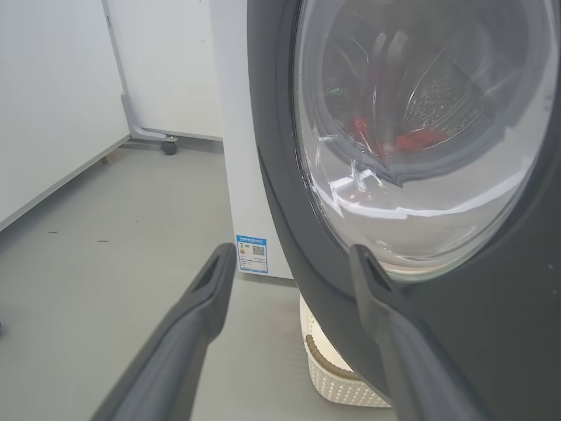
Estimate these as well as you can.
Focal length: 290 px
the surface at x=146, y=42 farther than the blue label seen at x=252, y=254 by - 34.8 cm.
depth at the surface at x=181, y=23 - 90.1 cm.
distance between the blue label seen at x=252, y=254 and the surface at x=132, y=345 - 26.2 cm.
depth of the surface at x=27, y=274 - 52.3 cm.
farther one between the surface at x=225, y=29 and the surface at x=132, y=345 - The surface at x=132, y=345.
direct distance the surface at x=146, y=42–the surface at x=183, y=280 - 81.3 cm.
